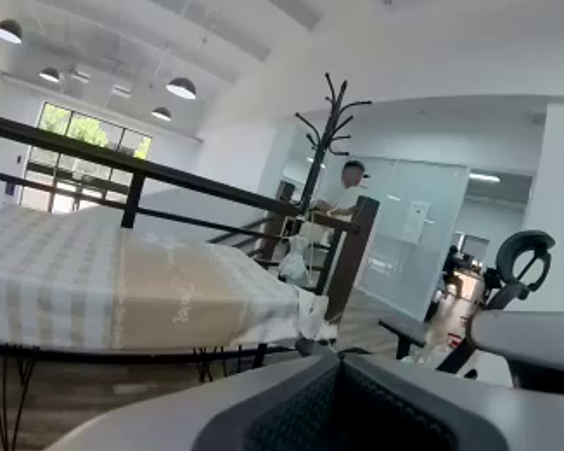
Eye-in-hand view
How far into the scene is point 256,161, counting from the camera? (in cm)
Approximately 432.2 cm.
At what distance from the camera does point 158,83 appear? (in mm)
That's 5289 mm.
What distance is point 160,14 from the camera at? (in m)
It's 3.702 m away.
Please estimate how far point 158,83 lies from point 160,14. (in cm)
It comes to 174.6 cm.
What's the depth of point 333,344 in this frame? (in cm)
207.3 cm or so.
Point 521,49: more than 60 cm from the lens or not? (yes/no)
Yes
